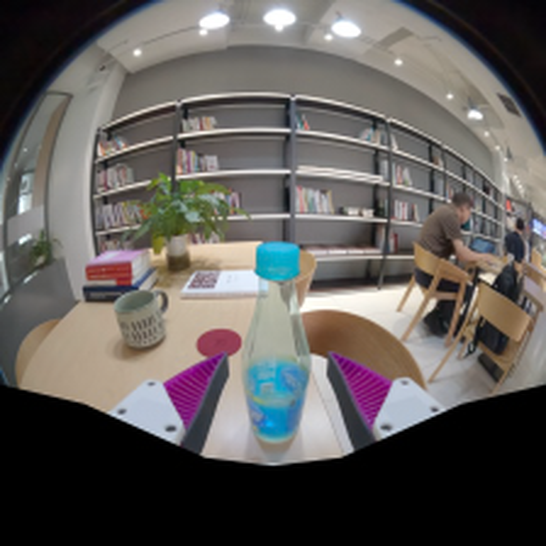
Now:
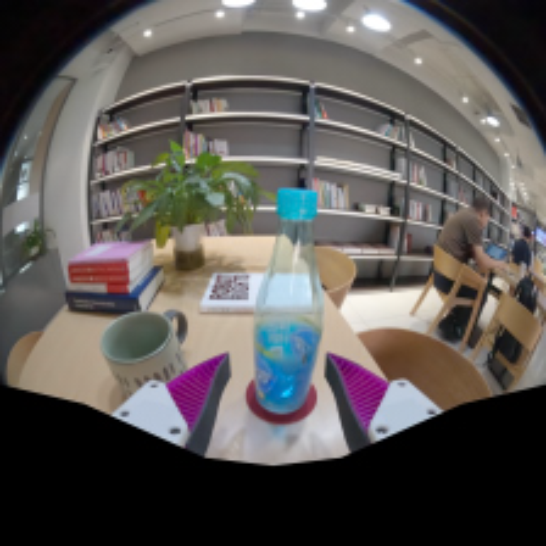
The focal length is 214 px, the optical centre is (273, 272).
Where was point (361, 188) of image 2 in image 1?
[345, 193]
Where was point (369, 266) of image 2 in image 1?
[357, 267]
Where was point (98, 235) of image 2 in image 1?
[103, 245]
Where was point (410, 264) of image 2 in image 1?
[399, 262]
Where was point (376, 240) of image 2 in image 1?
[363, 241]
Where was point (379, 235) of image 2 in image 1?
[365, 236]
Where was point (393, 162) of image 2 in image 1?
[377, 165]
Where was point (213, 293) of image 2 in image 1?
[191, 284]
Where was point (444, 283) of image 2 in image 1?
[424, 279]
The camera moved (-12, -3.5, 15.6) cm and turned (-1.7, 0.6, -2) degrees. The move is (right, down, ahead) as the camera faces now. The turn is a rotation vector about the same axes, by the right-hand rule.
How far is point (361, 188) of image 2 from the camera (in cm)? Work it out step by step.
Match in image 1: (345, 193)
Lens distortion: too large to triangulate
Estimated depth ~ 201.4 cm
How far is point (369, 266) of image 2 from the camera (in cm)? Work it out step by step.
Match in image 1: (357, 267)
Lens distortion: too large to triangulate
Estimated depth ~ 240.8 cm
